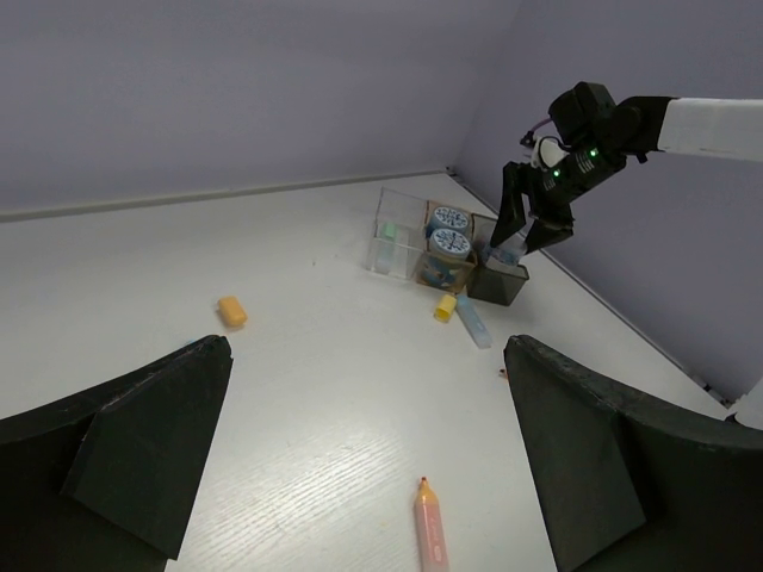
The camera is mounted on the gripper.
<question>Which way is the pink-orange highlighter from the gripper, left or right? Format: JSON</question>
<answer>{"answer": "right"}</answer>
